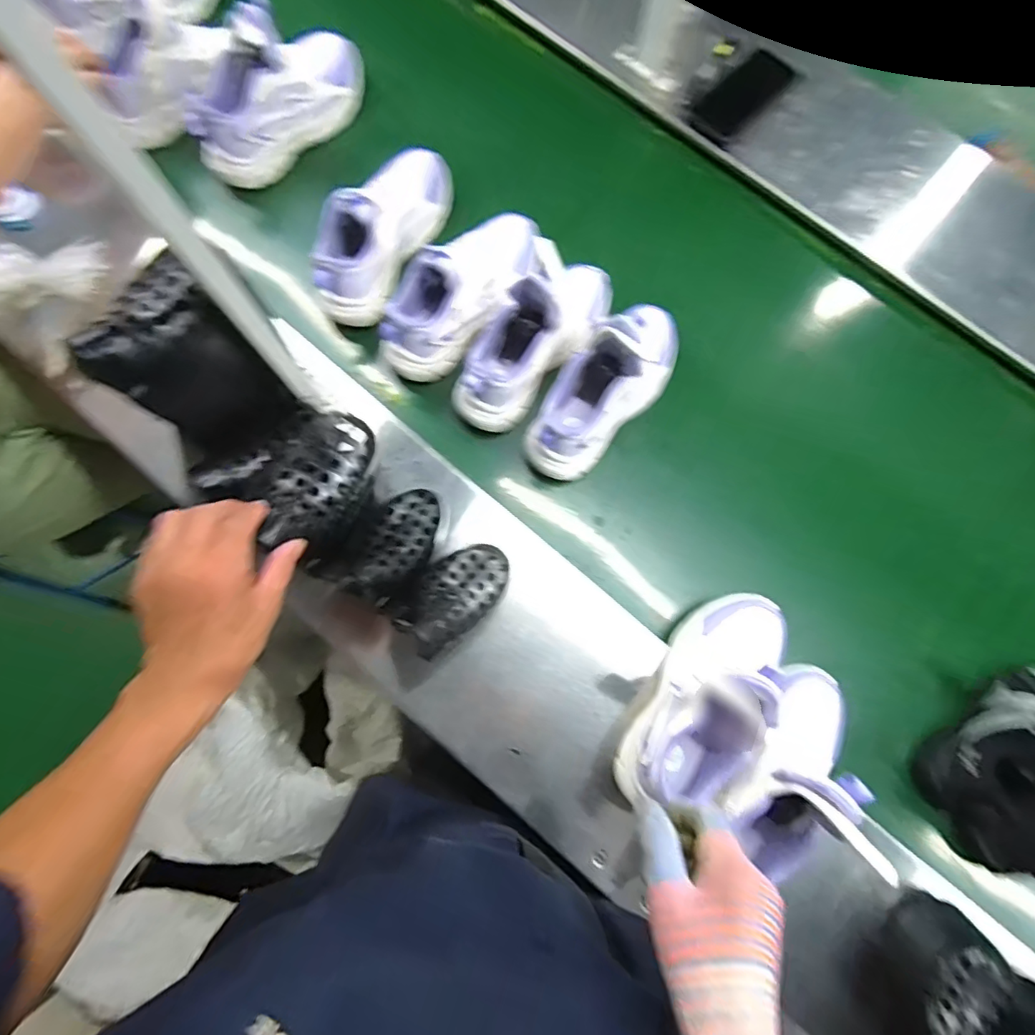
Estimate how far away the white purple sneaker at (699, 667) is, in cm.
52.5
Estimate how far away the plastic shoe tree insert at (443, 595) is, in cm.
51.6
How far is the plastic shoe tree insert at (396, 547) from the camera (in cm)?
54.0
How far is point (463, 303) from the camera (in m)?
0.606
